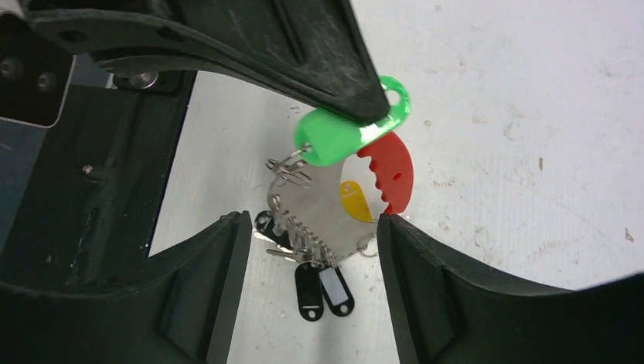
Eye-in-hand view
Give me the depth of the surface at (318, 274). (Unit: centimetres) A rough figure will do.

Close to 29 cm.

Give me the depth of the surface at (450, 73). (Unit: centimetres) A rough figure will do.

Close to 34 cm.

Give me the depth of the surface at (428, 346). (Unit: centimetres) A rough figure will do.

Close to 10 cm.

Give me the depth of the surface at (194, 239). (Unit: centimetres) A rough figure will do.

Close to 11 cm.

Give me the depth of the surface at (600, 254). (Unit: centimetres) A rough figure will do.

Close to 29 cm.

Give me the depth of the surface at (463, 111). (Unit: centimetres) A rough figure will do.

Close to 33 cm.

